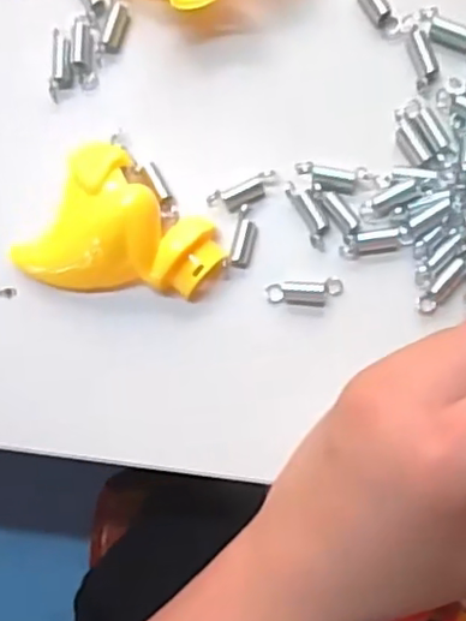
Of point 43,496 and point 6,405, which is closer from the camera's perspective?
point 6,405

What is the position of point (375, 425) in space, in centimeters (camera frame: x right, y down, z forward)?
(4.2, 3.4, 21.0)

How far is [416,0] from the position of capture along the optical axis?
0.924 ft

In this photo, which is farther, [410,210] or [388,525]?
[410,210]

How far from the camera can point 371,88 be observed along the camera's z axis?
0.282m

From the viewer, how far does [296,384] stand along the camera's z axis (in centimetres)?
27.3

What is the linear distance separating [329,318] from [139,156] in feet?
0.313

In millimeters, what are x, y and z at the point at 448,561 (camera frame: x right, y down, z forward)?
(64, 75, 208)

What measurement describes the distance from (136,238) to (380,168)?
9.4 cm

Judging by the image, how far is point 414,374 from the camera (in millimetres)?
216

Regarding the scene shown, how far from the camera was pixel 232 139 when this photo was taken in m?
0.285

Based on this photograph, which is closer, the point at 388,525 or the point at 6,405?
the point at 388,525

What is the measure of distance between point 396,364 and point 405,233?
2.49 inches

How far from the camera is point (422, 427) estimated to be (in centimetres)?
20.0

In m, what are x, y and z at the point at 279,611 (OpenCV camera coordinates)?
(0.016, 0.102, 0.233)

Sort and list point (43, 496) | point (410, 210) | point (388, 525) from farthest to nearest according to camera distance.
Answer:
point (43, 496) → point (410, 210) → point (388, 525)

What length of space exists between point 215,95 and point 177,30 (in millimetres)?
29

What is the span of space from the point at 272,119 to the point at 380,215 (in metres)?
0.056

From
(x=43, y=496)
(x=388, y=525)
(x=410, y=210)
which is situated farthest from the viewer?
(x=43, y=496)

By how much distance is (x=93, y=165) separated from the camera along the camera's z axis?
0.265 meters

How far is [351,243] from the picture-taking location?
0.899 feet

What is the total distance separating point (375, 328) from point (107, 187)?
111mm

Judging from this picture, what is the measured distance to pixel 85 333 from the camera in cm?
28.4
